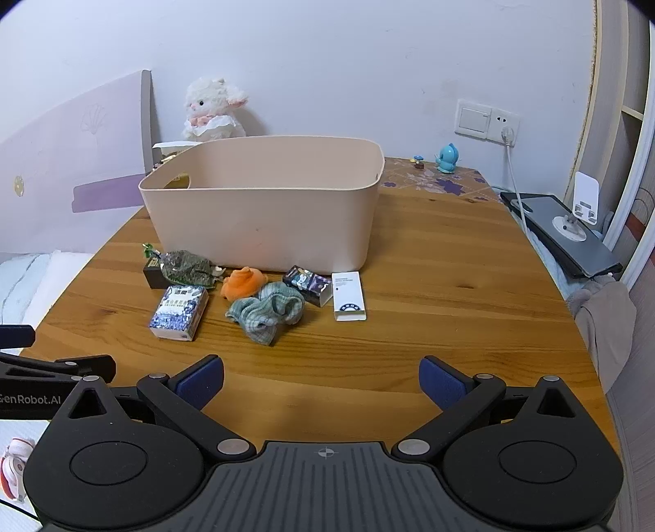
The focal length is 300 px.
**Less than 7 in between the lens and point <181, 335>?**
Nope.

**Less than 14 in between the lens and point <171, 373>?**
Yep.

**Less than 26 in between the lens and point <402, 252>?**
Yep.

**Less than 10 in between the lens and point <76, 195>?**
Nope.

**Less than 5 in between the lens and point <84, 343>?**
Nope.

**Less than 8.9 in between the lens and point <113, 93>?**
Nope.

